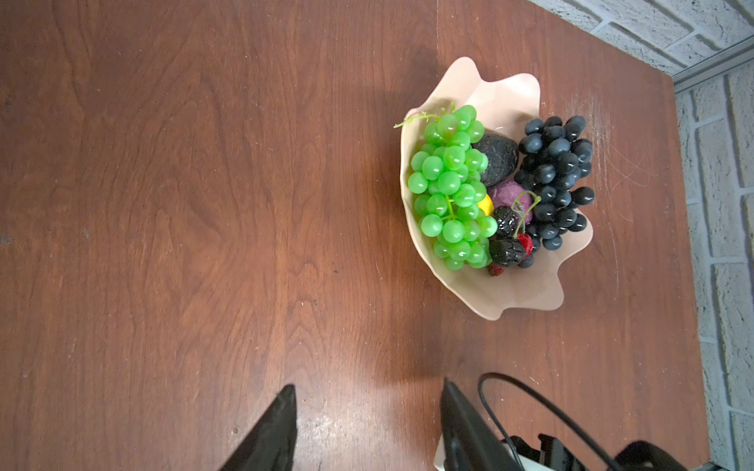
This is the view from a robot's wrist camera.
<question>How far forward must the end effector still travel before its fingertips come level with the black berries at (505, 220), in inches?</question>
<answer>6.8</answer>
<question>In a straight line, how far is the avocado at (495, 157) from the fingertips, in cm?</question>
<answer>25.4</answer>
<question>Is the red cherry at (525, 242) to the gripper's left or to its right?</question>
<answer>right</answer>
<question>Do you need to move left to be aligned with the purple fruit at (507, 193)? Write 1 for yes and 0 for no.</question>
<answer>0</answer>
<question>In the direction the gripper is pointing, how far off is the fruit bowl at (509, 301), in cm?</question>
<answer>15.8</answer>
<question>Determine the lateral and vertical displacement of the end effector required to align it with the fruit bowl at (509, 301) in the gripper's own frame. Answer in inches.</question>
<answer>5.8 to the right and 3.5 down</answer>
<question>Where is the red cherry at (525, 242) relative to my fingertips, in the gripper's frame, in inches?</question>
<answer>6.2 to the right, 1.2 down and 6.9 forward</answer>
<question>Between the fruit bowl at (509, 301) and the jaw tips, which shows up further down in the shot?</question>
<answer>the jaw tips</answer>
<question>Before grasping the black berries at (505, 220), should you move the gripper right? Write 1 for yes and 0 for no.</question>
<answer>1</answer>
